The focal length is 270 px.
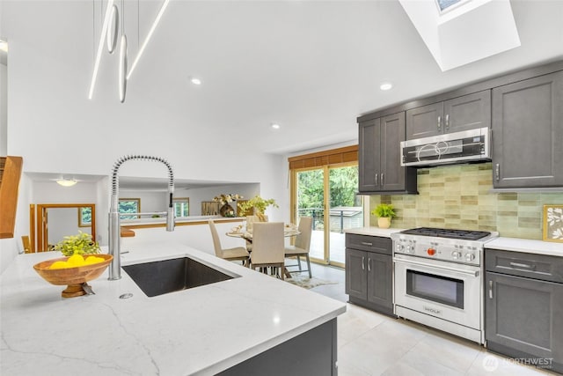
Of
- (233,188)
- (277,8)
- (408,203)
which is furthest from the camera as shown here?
(233,188)

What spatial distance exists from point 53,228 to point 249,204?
426 cm

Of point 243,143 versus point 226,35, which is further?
point 243,143

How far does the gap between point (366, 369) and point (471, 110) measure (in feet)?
7.87

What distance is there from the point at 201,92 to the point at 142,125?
1101 millimetres

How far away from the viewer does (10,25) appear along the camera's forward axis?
9.41 feet

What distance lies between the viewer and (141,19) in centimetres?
259

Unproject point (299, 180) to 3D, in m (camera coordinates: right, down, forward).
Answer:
(0.39, -0.15, 5.73)

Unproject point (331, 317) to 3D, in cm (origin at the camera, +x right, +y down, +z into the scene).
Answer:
(18, 46, 95)

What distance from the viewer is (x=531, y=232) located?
2400 millimetres

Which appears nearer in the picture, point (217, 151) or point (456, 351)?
point (456, 351)

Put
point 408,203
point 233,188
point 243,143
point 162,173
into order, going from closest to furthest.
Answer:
point 408,203 → point 162,173 → point 243,143 → point 233,188

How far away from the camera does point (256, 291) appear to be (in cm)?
115

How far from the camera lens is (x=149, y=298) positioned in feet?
3.54

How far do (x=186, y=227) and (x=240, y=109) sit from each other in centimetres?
224

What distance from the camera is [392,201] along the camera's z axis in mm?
3471

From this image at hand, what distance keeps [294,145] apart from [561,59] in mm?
3549

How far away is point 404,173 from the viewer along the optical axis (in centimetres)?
298

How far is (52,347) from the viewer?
0.72 meters

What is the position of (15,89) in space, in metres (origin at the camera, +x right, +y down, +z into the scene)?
(-3.07, -1.14, 3.09)

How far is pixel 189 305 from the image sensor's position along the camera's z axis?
1011 mm

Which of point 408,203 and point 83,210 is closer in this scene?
point 408,203

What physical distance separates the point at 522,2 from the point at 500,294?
2067 mm
